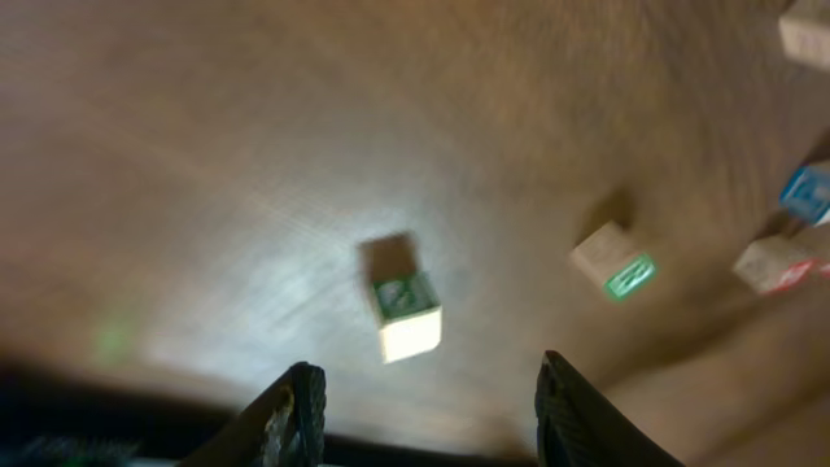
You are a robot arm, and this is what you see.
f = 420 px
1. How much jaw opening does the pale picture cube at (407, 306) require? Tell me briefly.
About 31 mm.
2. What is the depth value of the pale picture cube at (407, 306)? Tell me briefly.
About 214 mm from the camera.
